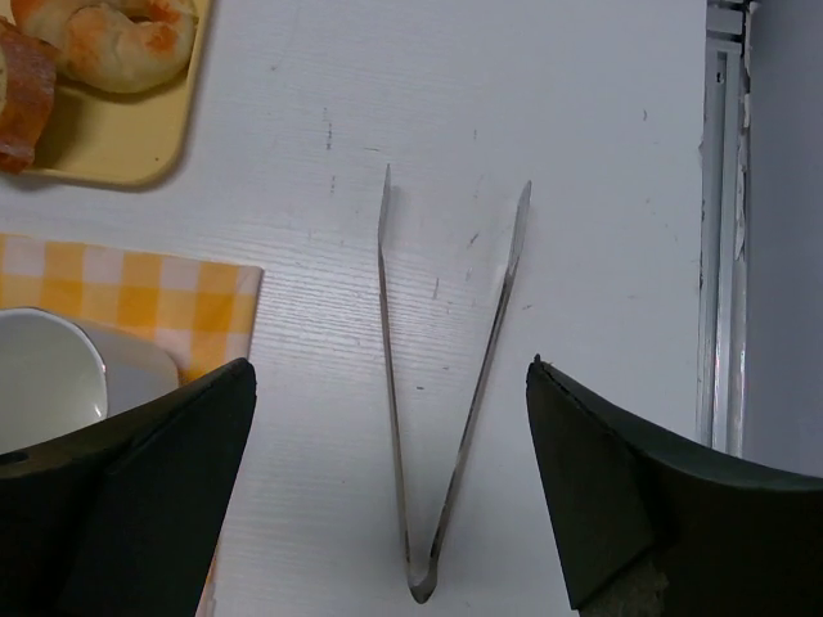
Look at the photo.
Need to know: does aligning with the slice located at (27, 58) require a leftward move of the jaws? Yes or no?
Yes.
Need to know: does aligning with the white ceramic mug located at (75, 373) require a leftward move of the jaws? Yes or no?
Yes.
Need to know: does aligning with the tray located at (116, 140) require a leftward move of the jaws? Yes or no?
Yes.
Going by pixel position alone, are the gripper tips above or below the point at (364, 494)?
Above.
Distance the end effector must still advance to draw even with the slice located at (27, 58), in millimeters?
231 millimeters.
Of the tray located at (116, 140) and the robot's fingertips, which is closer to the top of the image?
The tray located at (116, 140).
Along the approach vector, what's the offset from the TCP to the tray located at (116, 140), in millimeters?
236 millimeters.
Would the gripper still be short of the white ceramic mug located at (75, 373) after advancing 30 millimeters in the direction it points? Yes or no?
Yes.
